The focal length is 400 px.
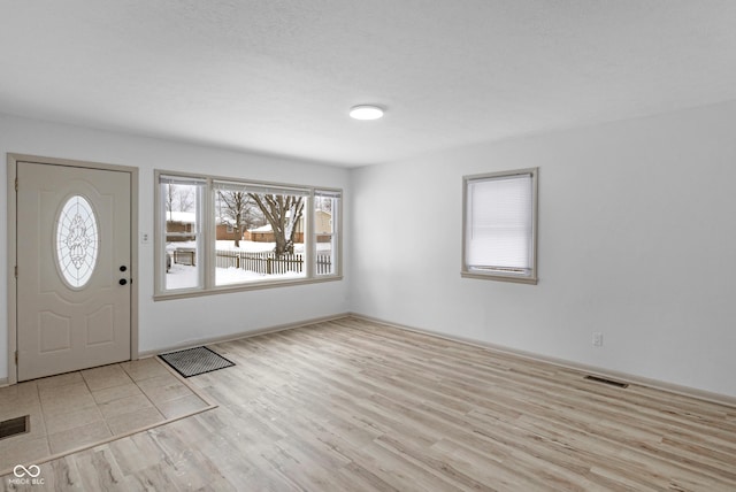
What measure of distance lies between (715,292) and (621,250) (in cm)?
79

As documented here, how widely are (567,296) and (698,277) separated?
1124mm

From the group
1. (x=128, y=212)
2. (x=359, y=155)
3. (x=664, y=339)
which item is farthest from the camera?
(x=359, y=155)

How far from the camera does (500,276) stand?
4809 millimetres

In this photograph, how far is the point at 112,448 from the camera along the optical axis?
265 cm

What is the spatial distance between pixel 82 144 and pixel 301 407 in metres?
3.52

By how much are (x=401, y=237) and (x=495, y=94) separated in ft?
9.93

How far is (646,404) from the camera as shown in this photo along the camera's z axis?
11.1 feet

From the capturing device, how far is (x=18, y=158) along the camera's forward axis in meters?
3.77

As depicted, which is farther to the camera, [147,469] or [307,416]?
[307,416]

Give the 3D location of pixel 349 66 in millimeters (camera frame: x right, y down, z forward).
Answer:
(-127, -1201, 2637)

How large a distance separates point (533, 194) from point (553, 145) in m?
0.57

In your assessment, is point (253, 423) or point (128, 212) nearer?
point (253, 423)

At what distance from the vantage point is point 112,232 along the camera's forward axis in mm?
4332

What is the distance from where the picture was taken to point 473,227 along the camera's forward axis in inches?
201

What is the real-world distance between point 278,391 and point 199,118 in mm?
2694

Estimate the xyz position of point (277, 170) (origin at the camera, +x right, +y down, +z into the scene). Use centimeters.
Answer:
(-132, -110, 579)

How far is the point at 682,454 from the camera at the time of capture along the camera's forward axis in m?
2.60

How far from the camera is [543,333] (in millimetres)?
4473

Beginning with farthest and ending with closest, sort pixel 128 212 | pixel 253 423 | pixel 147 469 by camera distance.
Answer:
pixel 128 212 > pixel 253 423 > pixel 147 469

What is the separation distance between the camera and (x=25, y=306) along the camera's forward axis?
3.86 meters

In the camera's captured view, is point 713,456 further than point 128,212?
No

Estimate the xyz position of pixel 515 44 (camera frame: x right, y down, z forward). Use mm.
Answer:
(870, -1188, 2326)
